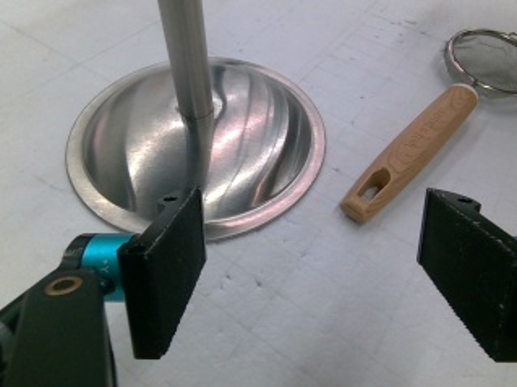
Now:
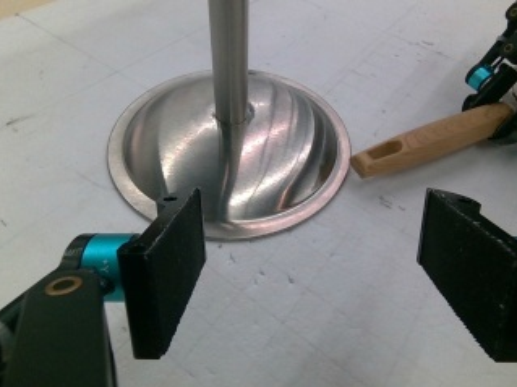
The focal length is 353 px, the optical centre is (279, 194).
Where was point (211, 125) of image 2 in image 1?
[175, 120]
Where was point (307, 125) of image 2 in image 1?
[281, 116]
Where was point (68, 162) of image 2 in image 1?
[25, 165]
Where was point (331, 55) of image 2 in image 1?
[308, 39]
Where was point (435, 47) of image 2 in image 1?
[418, 27]
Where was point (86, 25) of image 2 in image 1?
[47, 14]
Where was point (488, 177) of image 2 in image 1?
[471, 164]
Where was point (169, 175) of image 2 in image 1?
[134, 175]
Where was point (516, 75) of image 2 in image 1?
moved
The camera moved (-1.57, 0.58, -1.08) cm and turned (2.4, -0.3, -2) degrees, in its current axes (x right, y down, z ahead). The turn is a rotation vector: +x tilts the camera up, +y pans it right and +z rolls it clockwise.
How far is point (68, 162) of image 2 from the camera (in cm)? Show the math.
Same point in image 1: (25, 165)
Lens distortion: small
Without the rotation = (25, 165) rotated by (-2.4, 0.3, 2) degrees = (29, 171)
Shift in x = 29 - 68 = -39 px
Pixels from centre = 29 - 279 = -250 px
Depth = (focal length * move right - pixels from centre * move ahead) / shift = (353 * (-1.57) - (-250) * (-1.08)) / (-39) = (-554.21 - 270) / (-39) = -824.21 / (-39) = 21.1 cm
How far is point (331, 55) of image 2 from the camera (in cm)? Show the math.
Same point in image 1: (308, 39)
Lens distortion: small
Without the rotation = (308, 39) rotated by (-2.4, 0.3, 2) degrees = (314, 57)
Shift in x = 314 - 331 = -17 px
Pixels from centre = 314 - 279 = 35 px
Depth = (focal length * move right - pixels from centre * move ahead) / shift = (353 * (-1.57) - 35 * (-1.08)) / (-17) = (-554.21 - (-37.8)) / (-17) = -516.41 / (-17) = 30.4 cm
